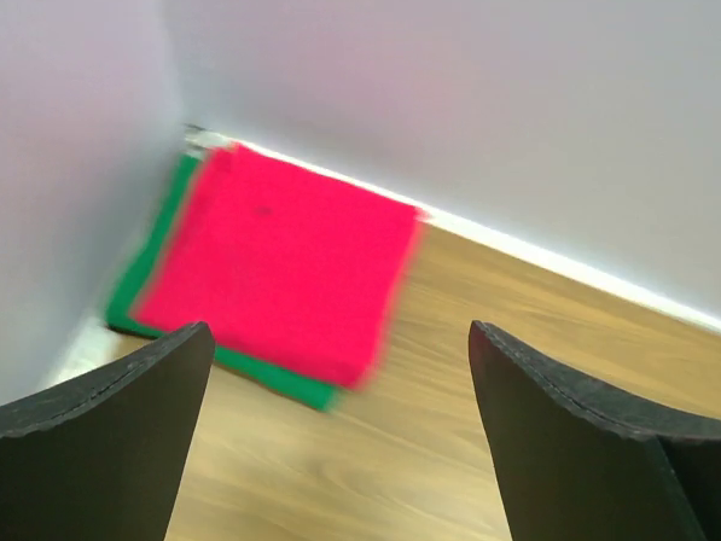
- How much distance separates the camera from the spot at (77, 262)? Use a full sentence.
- The spot at (77, 262) lies at roughly 45.4 centimeters from the camera.
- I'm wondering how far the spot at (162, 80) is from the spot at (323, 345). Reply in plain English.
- Straight-line distance, the spot at (323, 345) to the spot at (162, 80): 32.7 centimeters.
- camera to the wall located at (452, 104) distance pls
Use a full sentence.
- Looking through the camera, the wall located at (452, 104) is about 46.1 centimeters away.
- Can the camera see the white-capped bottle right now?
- No
